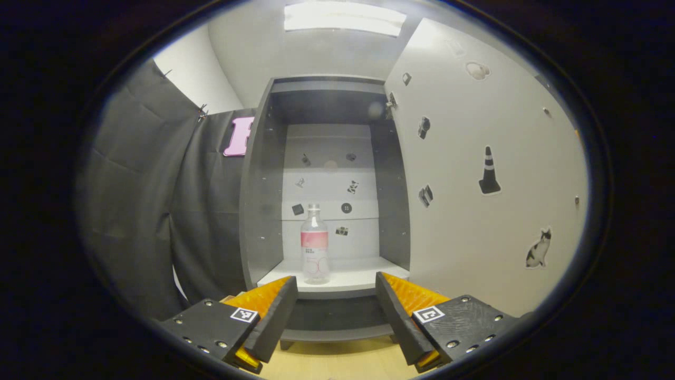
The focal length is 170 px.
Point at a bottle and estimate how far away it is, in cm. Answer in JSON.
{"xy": [315, 228], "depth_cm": 35.2}
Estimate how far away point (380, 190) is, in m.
0.606
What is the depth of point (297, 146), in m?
0.682
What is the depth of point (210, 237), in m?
0.702
